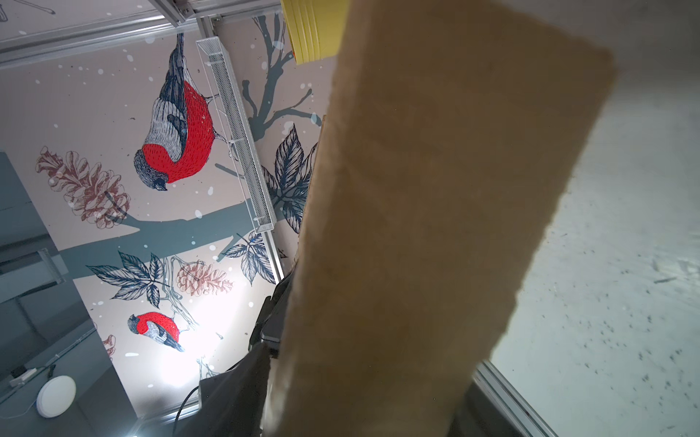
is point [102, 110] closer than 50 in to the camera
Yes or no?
Yes.
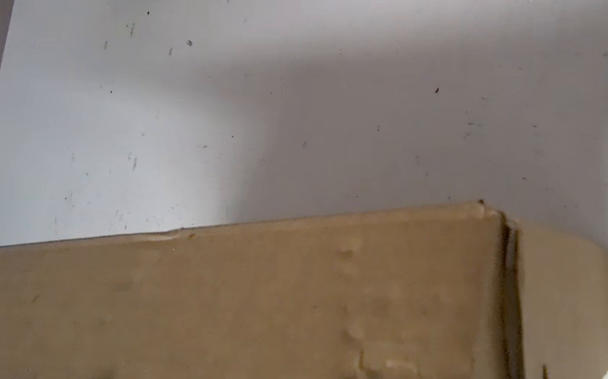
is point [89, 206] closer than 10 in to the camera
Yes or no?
No.
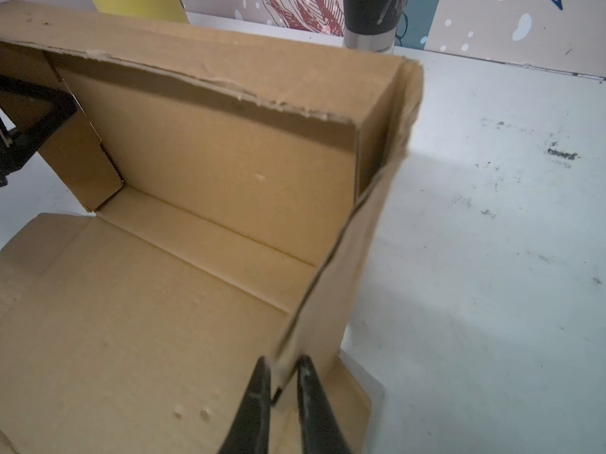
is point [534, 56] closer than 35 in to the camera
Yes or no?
Yes.
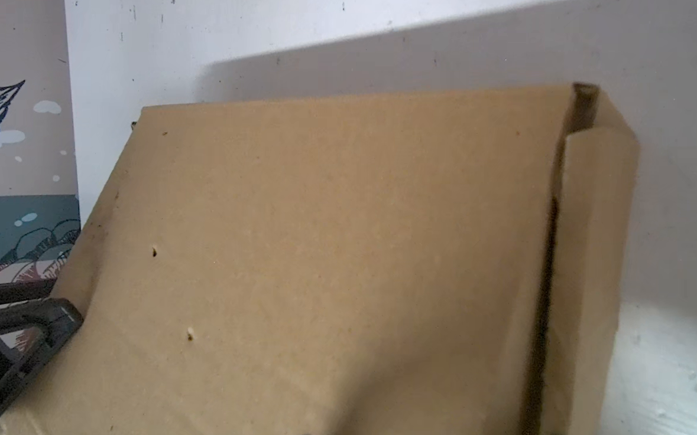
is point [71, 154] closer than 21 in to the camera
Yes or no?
No.
